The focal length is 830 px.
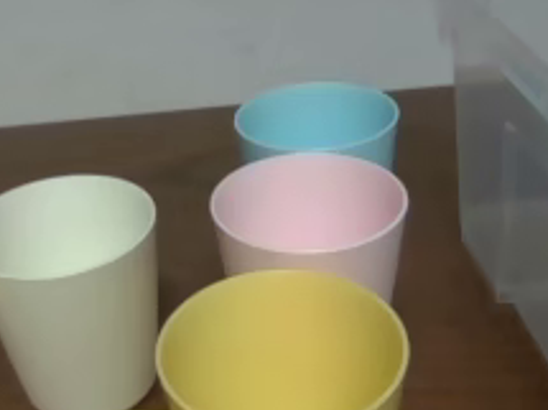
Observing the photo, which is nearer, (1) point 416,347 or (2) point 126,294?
(2) point 126,294

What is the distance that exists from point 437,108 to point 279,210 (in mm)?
266

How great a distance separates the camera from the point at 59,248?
0.360 m

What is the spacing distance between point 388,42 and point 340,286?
362mm

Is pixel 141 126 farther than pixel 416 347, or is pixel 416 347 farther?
pixel 141 126

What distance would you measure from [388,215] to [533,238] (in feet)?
0.229

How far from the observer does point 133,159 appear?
55.2 cm

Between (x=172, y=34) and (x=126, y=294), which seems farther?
(x=172, y=34)

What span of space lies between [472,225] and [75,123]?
1.039 feet

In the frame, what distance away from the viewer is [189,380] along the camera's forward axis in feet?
0.883

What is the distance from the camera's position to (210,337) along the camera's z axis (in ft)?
0.912

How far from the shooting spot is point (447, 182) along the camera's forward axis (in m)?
0.499

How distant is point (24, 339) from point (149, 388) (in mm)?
65

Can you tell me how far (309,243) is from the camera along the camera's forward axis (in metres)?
0.361

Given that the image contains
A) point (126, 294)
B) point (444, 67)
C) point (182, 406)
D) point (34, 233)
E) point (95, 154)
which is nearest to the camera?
point (182, 406)

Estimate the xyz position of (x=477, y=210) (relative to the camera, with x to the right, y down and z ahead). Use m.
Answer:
(0.099, 0.003, 0.413)

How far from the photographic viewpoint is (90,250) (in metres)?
0.361

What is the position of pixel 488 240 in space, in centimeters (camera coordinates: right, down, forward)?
(10.2, 1.8, 40.6)

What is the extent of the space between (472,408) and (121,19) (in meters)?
0.372

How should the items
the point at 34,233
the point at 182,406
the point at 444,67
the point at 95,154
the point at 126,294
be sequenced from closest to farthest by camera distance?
the point at 182,406 → the point at 126,294 → the point at 34,233 → the point at 95,154 → the point at 444,67

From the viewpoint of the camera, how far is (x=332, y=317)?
0.282 metres

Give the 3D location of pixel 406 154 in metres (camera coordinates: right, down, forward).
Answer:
(0.083, -0.032, 0.534)

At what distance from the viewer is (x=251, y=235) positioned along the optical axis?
13.94 inches
